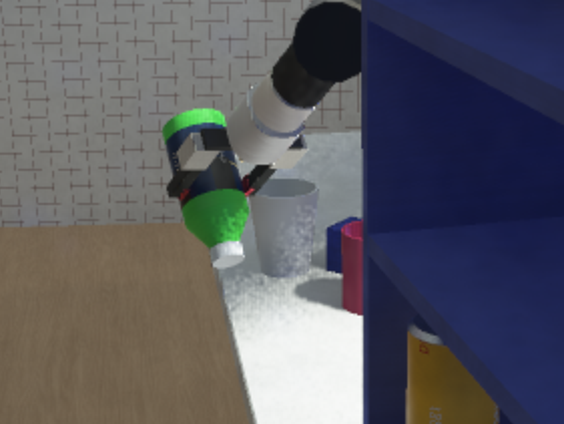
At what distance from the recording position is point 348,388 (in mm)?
1091

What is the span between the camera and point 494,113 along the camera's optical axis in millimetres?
900

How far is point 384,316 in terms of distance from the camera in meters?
0.929

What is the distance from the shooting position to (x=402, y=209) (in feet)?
2.975

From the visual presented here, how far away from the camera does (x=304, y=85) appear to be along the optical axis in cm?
98.3

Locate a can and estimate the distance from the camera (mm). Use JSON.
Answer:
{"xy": [444, 414], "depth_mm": 864}

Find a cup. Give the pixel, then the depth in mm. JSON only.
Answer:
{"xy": [284, 226], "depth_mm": 1330}

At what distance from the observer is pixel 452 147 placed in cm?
90.1

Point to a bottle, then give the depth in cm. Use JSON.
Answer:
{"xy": [211, 189], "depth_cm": 113.1}

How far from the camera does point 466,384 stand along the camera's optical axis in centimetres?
85.6

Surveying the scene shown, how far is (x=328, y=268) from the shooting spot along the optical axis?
4.503ft

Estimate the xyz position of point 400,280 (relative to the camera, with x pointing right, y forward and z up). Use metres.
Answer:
(0.080, 0.836, -0.046)
